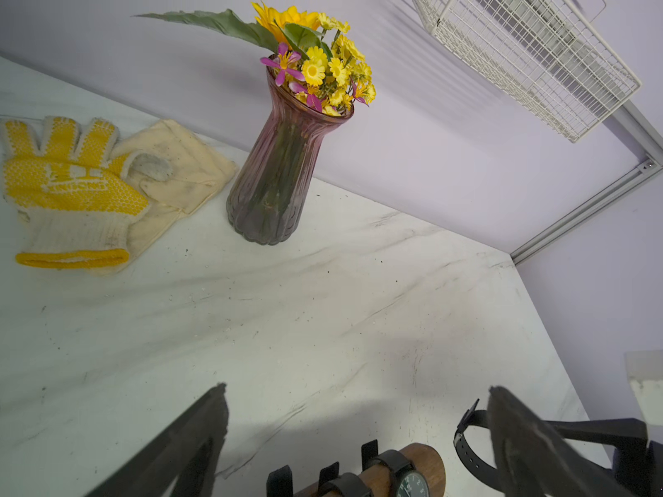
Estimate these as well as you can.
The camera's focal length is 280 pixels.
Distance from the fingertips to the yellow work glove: 384 millimetres.
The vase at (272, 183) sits 300 millimetres from the gripper's fingertips.
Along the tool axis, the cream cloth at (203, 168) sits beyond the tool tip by 361 millimetres.
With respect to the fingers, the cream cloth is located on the left.
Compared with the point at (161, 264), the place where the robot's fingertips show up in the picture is lower.
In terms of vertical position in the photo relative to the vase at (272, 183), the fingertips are further down.
